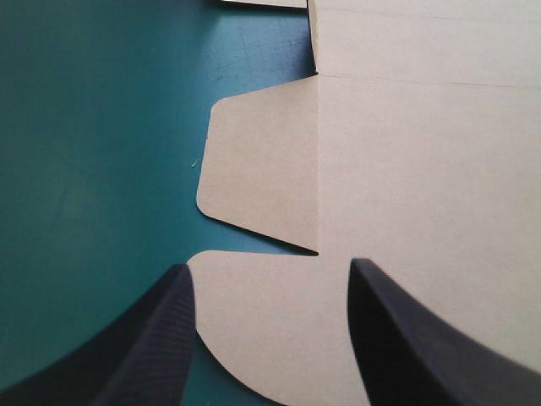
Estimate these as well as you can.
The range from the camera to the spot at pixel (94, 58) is forty-one centimetres.
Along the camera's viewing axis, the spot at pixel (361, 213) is thirty-two centimetres out.
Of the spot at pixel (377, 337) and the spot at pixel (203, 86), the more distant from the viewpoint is the spot at pixel (203, 86).
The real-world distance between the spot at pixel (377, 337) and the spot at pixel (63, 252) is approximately twenty-seven centimetres.
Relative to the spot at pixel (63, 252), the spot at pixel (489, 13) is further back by fourteen centimetres.
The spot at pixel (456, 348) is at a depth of seven centimetres.
